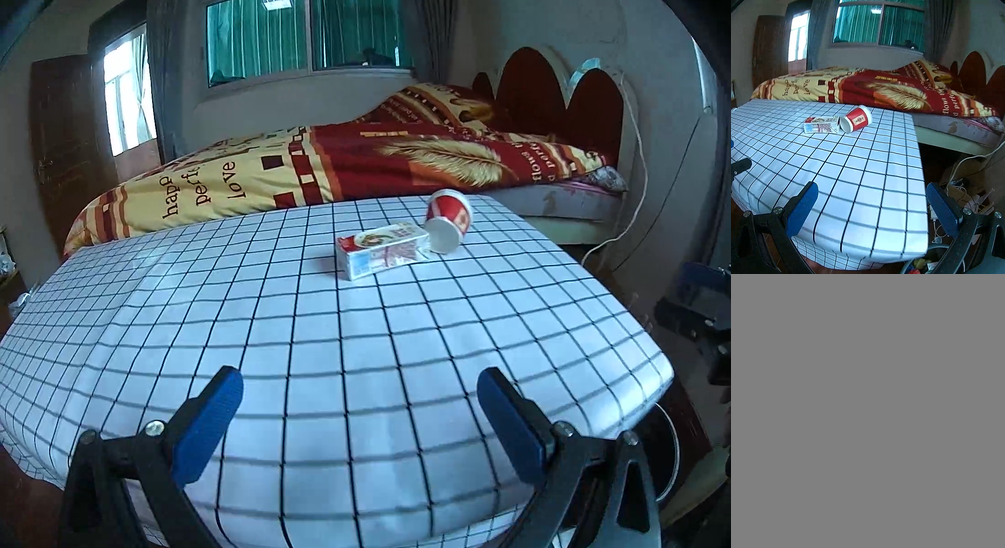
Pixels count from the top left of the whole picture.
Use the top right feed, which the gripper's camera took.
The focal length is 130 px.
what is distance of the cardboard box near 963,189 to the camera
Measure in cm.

60.5 cm

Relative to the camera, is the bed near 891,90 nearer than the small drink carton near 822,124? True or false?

false

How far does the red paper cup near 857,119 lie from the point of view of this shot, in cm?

37.1 cm

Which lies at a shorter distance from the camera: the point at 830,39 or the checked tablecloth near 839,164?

the checked tablecloth near 839,164

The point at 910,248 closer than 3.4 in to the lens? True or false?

false

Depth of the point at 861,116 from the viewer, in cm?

37.7 cm

